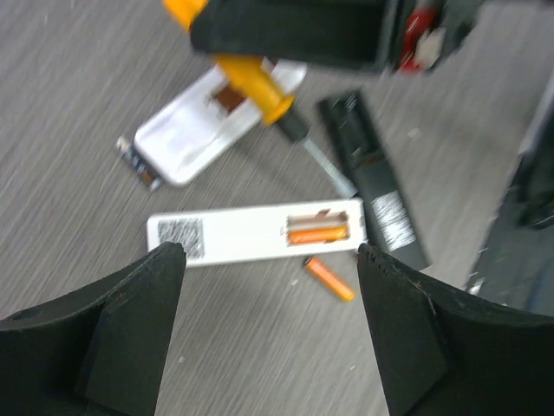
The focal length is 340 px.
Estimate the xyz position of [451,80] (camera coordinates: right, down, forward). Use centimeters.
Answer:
(15.3, -11.2, 29.6)

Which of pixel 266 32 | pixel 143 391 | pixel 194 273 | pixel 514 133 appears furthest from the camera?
pixel 514 133

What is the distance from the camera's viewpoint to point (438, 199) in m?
0.280

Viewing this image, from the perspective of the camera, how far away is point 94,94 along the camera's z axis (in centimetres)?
24.1

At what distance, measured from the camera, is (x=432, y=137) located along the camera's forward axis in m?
0.286

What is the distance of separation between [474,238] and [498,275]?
3.6 cm

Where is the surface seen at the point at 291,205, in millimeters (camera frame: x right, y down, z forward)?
(10, -1, 237)

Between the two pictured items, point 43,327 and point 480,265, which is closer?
point 43,327

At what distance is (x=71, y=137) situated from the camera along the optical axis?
0.235 meters

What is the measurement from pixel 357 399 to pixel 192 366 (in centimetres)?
12.3

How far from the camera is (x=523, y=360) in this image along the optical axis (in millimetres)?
52

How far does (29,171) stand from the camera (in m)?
0.228

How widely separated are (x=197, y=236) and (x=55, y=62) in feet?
0.528

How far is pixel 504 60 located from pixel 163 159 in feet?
1.026

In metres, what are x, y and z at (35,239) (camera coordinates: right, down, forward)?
(-0.160, 0.021, 0.224)

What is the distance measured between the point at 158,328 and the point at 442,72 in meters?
0.304

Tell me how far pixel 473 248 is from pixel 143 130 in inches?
10.73

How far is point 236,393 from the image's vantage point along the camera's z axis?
23.5 centimetres

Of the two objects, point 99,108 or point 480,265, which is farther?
point 480,265

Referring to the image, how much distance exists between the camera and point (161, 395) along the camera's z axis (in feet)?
0.742

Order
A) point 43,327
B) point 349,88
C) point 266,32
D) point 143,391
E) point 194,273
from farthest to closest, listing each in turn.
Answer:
point 349,88
point 194,273
point 266,32
point 143,391
point 43,327

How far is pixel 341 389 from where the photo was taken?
248 millimetres
